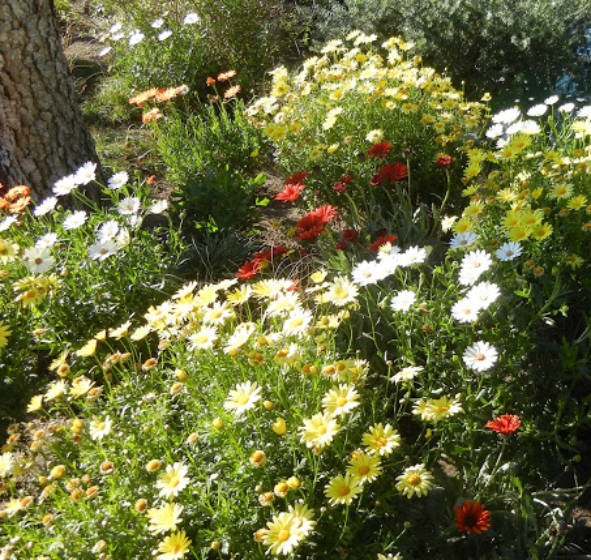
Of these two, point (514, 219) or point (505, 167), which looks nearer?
point (514, 219)

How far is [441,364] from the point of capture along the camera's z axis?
6.44 ft

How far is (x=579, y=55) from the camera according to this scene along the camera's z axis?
5.35 m

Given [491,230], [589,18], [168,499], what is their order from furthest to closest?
[589,18] > [491,230] > [168,499]

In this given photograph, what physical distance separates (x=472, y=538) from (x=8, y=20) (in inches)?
115

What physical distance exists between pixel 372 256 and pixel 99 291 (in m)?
1.06

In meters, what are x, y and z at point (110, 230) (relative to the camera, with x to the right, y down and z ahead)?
(-0.71, -0.19, 2.63)

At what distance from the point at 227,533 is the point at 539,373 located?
107 centimetres

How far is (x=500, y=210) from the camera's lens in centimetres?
233

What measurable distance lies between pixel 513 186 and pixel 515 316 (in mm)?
613

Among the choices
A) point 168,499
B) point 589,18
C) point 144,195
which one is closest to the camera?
point 168,499

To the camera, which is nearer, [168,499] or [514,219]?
[168,499]

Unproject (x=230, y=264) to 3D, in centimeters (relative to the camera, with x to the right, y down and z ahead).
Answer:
(-31, -7, 317)

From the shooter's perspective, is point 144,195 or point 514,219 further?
point 144,195

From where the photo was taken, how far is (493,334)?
186 centimetres

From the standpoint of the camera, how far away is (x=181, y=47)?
4.95m

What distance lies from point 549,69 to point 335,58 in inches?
71.3

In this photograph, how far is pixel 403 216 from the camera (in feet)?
9.32

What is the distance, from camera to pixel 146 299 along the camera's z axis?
8.80ft

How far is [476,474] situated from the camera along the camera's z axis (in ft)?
5.88

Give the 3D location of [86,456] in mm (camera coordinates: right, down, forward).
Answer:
(-537, 455, 1731)

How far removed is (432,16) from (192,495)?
413cm

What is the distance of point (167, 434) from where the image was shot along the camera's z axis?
1.78m
